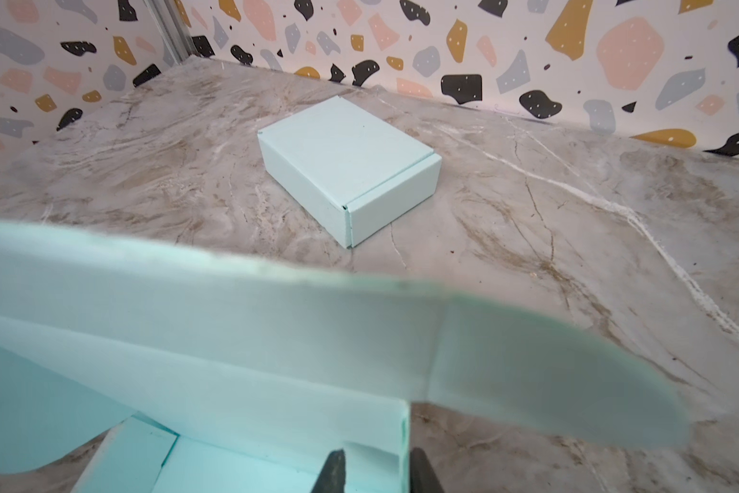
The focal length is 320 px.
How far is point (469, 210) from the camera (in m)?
0.298
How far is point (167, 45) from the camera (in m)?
0.584
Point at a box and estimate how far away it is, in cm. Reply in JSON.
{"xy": [356, 172], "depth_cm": 27.2}
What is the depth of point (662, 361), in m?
0.205
